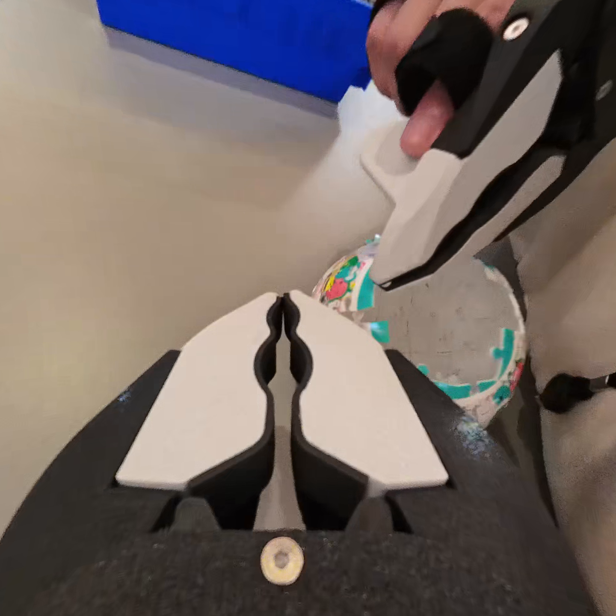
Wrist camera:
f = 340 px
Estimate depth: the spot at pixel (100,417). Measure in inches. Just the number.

2.8

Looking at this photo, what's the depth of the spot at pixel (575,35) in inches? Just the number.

4.6

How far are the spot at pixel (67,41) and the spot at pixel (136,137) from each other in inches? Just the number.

4.9

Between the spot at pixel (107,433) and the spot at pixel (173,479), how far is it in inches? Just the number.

0.8

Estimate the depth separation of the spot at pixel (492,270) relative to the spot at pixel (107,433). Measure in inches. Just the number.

4.6

